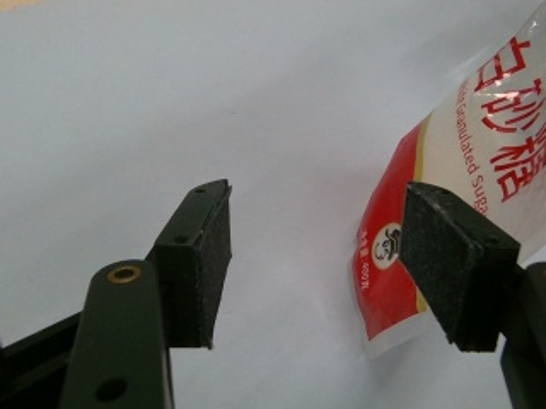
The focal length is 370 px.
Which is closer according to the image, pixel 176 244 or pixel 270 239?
pixel 176 244

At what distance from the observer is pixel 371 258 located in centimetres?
17.4

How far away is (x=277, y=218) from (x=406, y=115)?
0.461 ft

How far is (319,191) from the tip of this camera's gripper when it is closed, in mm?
115

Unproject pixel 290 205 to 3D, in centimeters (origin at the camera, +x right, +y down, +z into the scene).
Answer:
(1.1, 0.1, 21.6)

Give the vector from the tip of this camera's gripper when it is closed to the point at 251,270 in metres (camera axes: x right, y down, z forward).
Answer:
(-0.023, 0.032, 0.080)

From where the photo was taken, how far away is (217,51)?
0.273 m

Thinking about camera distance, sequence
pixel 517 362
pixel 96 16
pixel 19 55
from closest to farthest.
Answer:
pixel 517 362, pixel 19 55, pixel 96 16

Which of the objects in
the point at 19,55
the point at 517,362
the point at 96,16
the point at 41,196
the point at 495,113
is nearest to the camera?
the point at 517,362

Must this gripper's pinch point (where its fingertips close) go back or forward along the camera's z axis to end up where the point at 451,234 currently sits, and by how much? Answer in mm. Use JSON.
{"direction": "back", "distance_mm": 33}

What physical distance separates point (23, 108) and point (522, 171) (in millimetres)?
251

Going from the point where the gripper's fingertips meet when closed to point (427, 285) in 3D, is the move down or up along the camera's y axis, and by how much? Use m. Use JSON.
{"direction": "down", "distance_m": 0.018}

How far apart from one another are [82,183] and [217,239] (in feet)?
0.465

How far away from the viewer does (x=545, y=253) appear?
235mm

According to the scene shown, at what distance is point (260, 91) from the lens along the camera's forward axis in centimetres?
26.0

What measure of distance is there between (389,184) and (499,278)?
0.359 feet

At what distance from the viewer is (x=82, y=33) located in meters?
0.257

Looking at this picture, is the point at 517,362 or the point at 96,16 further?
the point at 96,16

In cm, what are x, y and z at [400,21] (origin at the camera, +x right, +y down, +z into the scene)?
(11.9, -17.1, 34.1)

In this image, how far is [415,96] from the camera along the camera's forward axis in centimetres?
28.9

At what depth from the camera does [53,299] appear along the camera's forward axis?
6.60 inches

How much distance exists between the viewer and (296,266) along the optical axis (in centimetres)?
19.7

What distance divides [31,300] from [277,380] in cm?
11.6

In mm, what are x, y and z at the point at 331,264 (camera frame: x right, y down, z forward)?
(32, 33, 201)

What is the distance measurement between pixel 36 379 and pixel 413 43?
0.357 metres

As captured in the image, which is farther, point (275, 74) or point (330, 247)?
point (275, 74)

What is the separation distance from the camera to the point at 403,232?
0.106 m
